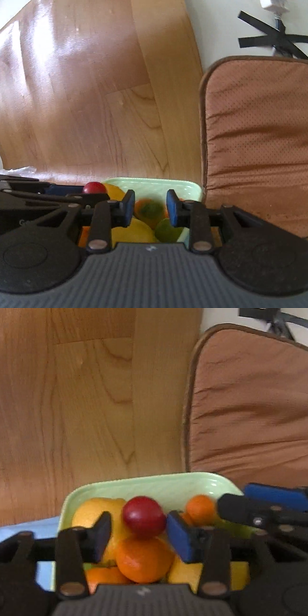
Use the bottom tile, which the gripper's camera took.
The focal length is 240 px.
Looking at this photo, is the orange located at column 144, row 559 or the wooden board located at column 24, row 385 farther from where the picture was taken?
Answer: I'd go with the wooden board.
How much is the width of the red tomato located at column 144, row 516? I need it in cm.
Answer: About 2.5 centimetres across.
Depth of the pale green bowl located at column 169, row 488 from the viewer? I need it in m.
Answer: Somewhere near 0.253 metres.
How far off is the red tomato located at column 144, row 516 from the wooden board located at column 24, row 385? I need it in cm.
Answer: roughly 19.2 centimetres
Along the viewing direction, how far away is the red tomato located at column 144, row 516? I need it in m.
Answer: Maybe 0.147 metres.
